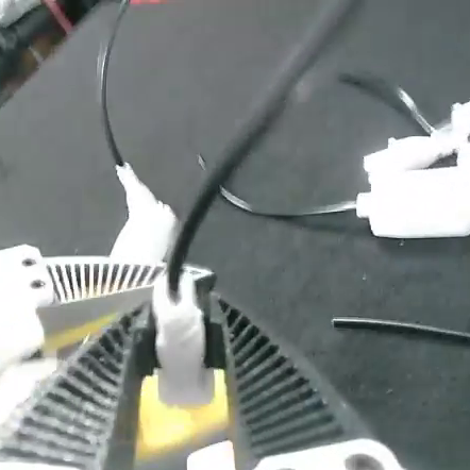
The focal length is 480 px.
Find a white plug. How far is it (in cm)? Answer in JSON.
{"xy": [186, 382], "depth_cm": 12.5}
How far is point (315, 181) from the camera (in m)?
0.308
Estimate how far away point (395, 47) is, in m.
0.352
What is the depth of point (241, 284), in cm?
28.3
